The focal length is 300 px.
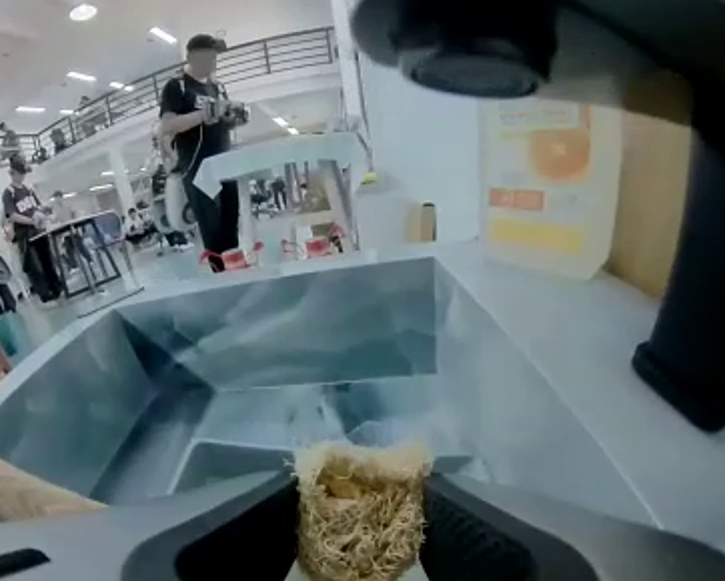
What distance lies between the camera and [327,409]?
0.28m

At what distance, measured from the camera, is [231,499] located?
0.238ft

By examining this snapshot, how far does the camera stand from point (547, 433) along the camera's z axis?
105 millimetres

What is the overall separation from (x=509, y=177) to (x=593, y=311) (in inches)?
4.28

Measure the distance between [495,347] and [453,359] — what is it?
9.6cm

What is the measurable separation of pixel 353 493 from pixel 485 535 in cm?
4.8

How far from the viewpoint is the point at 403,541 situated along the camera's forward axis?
83 millimetres

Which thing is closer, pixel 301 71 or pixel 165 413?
pixel 165 413

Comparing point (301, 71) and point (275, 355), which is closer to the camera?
point (275, 355)

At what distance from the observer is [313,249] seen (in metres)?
0.85

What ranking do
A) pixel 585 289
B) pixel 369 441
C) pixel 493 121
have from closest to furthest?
pixel 585 289
pixel 493 121
pixel 369 441

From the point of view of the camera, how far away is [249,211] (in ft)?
4.21

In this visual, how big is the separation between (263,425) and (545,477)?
0.25 m

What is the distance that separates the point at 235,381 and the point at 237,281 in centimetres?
11.8

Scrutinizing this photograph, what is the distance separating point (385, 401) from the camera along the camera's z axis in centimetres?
28.9

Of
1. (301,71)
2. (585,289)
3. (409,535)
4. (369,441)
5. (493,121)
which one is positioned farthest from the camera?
(301,71)

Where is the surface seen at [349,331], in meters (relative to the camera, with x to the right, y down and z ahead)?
(-0.013, 0.041, 0.297)

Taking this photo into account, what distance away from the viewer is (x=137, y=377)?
288 mm

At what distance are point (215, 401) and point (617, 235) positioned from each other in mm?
405

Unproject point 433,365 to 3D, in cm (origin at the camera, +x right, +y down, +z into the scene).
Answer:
(7.9, 8.2, 31.8)

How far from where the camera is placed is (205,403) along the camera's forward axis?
0.30m

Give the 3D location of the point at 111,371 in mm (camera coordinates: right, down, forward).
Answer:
(-260, 76, 250)
